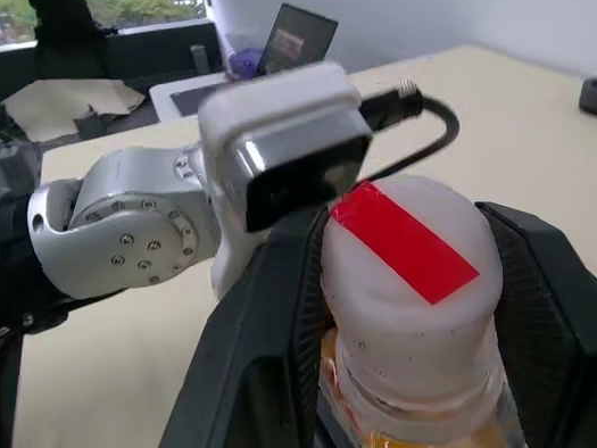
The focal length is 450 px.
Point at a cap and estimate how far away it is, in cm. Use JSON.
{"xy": [407, 266], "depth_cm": 8.0}
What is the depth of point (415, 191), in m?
0.091
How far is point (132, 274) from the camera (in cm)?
21.8
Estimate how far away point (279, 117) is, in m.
0.128
